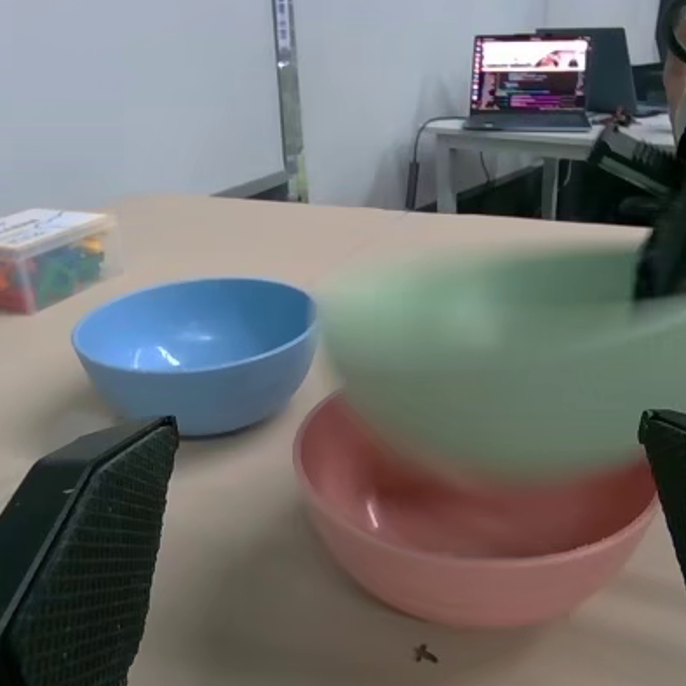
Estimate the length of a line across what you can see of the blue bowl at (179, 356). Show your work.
Actual size ≈ 12.0 cm
Endpoints: (79, 356), (312, 356)
Size in pixels = 312 − 79 = 233 px
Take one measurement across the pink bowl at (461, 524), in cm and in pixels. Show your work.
Actual size ≈ 10.4 cm
Endpoints: (304, 489), (625, 561)
Size in pixels = √((625 − 304)² + (561 − 489)²) = 329 px
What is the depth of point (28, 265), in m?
0.562
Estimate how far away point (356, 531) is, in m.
0.219
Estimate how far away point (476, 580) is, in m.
0.207
